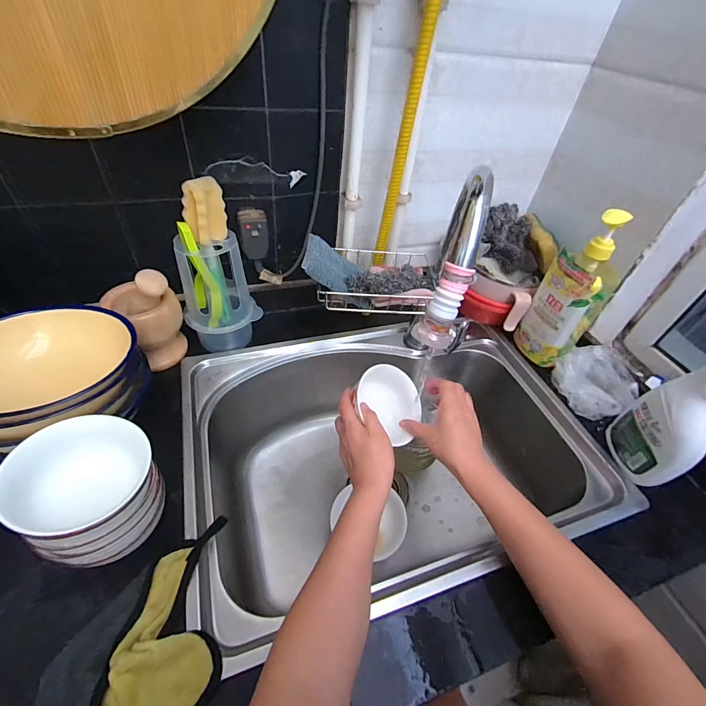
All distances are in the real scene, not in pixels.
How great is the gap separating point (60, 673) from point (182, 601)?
10.0 centimetres

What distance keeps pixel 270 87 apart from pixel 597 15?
1.612ft

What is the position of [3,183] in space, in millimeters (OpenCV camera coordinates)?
(-439, -213, 456)

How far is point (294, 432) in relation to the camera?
722 millimetres

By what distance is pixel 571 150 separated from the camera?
643 millimetres

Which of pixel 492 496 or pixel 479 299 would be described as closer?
pixel 492 496

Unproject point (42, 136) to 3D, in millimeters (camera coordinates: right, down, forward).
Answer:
(-284, -199, 333)

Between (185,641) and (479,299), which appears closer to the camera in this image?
(185,641)

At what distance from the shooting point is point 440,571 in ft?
1.435

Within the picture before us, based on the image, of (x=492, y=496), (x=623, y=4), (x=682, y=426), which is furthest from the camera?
(x=623, y=4)

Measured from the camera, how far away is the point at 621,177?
56.5cm

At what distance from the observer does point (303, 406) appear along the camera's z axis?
74.1 centimetres

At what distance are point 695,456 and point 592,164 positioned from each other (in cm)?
47.4

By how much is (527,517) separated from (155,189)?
62.5cm

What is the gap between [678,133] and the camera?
493 mm

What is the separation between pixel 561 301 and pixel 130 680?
0.693 metres

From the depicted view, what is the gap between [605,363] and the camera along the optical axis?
61.2cm

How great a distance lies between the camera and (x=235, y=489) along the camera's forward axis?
0.604m

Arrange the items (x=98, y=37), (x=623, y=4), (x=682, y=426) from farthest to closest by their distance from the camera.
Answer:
(x=623, y=4) → (x=682, y=426) → (x=98, y=37)

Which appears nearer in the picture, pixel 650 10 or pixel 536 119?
pixel 650 10

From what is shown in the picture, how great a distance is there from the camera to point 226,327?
58.2 cm

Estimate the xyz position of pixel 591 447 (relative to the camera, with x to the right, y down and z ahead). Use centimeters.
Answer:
(35.7, 14.1, 54.3)

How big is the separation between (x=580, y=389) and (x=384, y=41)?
600 mm
